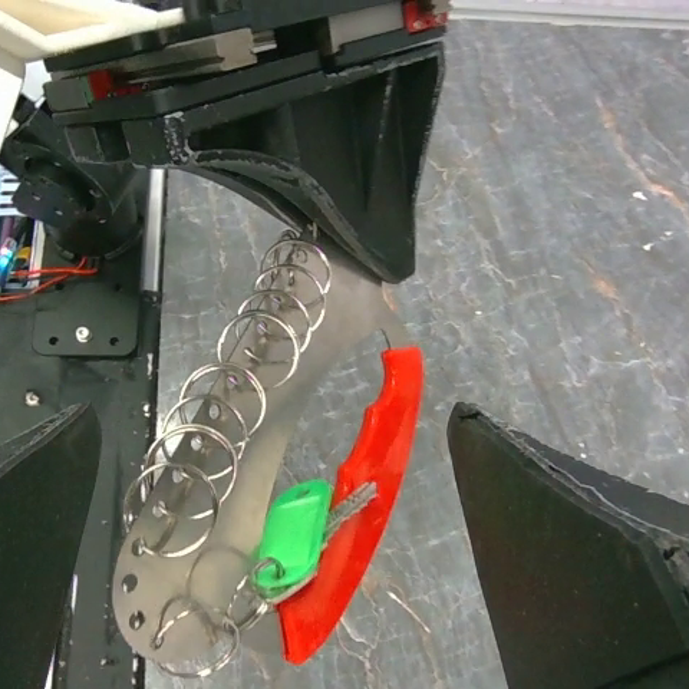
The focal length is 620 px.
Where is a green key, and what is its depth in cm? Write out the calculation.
Position in the image: (293, 534)
Opposite edges: (265, 528), (323, 543)
Apparent size = sqrt((323 - 265)**2 + (543 - 528)**2) = 60 px
Real size ~ 1.7 cm
Depth = focal length * real size / apparent size = 620 * 1.7 / 60 = 17.6 cm
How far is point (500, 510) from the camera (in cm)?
11.5
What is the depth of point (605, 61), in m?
0.55
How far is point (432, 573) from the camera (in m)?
0.39
